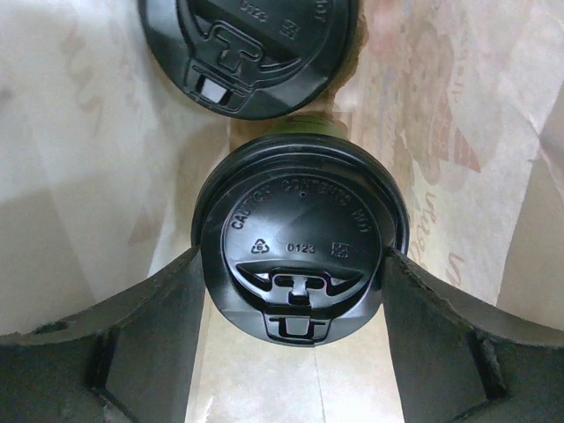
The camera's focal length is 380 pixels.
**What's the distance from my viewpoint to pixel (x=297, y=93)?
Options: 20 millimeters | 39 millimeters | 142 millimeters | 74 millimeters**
142 millimeters

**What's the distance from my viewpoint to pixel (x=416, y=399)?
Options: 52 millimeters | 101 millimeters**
101 millimeters

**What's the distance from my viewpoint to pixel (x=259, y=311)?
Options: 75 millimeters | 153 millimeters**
153 millimeters

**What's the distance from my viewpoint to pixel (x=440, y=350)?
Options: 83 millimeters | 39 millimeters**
83 millimeters

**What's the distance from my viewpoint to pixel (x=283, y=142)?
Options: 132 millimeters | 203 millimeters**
132 millimeters

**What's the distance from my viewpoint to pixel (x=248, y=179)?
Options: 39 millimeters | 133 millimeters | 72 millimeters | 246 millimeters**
133 millimeters

